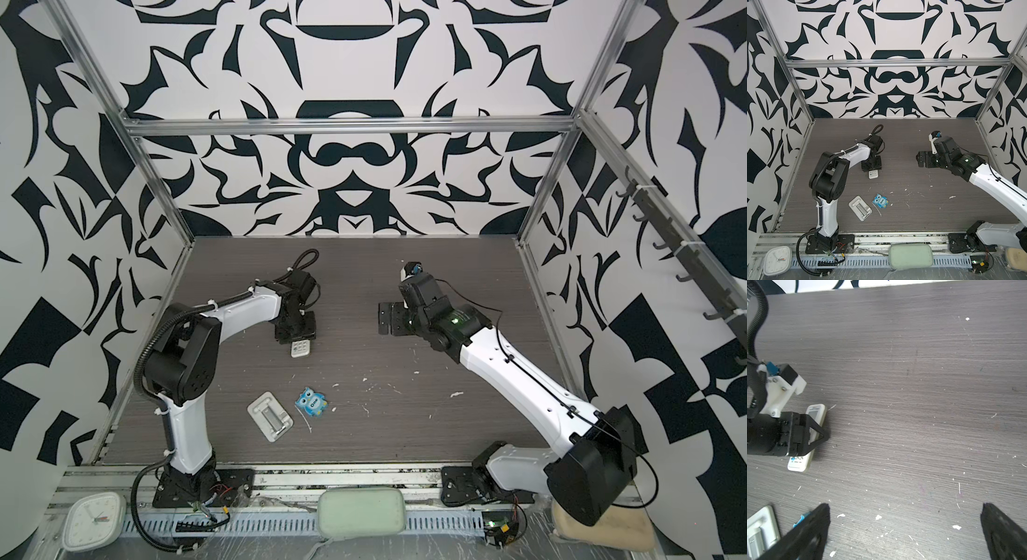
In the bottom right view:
How far does the arm still need to advance before the fingertips are even with the remote located at (x=800, y=464) in cm? No need to be exact. -> about 18 cm
The remote located at (x=800, y=464) right of the gripper? -> no
